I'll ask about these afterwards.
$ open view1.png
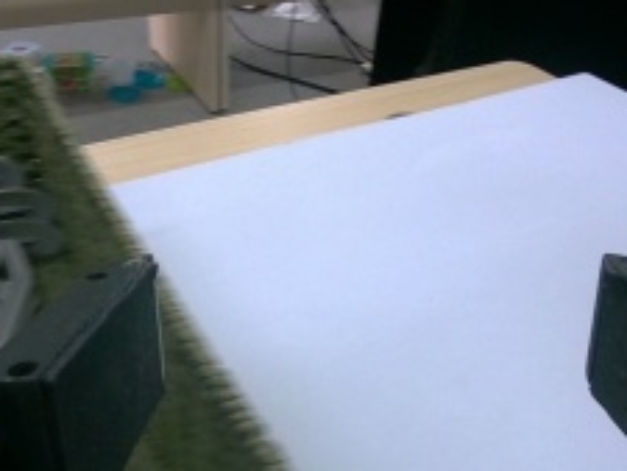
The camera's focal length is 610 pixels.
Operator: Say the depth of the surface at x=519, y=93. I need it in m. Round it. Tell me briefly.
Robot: I'd estimate 0.63 meters.
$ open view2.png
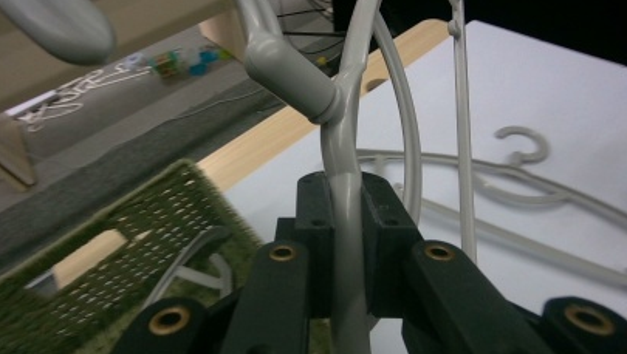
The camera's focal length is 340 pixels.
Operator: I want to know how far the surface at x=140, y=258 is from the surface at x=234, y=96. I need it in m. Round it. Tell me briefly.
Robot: The distance is about 1.52 meters.
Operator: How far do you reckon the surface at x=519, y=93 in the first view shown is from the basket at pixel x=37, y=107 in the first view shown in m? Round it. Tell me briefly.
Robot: About 0.49 meters, straight-line.
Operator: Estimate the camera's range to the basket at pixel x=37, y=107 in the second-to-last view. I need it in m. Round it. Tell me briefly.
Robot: About 0.31 meters.
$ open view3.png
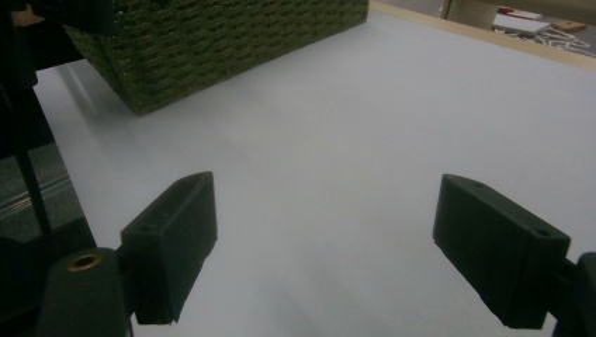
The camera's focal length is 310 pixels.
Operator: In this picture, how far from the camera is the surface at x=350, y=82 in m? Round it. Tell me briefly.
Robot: Looks like 0.35 meters.
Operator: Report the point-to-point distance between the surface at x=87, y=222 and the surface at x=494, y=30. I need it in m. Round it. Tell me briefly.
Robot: About 2.60 meters apart.
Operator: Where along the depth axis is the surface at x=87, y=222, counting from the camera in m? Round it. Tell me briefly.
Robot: The depth is 0.24 meters.
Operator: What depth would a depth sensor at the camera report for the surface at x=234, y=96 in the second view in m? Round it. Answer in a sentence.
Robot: The surface at x=234, y=96 in the second view sits about 1.76 meters away.
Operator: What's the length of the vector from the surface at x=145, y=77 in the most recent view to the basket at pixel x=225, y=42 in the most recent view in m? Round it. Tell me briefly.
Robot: Roughly 0.10 meters in a straight line.
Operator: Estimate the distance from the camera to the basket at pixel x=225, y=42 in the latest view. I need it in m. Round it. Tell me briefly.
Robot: It's roughly 0.35 meters from the lens.
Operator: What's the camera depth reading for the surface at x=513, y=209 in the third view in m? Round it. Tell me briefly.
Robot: Around 0.07 meters.
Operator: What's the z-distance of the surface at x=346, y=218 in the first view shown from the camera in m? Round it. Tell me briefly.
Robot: 0.44 meters.
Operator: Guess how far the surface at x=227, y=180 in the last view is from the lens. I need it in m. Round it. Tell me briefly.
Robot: Close to 0.25 meters.
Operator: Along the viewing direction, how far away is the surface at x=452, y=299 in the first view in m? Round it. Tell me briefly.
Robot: Somewhere near 0.38 meters.
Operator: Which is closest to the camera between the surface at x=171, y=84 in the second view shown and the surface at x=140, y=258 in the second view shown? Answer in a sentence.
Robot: The nearer one is the surface at x=140, y=258 in the second view shown.
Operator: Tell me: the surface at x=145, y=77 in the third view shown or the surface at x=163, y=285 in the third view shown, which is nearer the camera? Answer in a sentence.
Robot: The surface at x=163, y=285 in the third view shown is the nearer one.
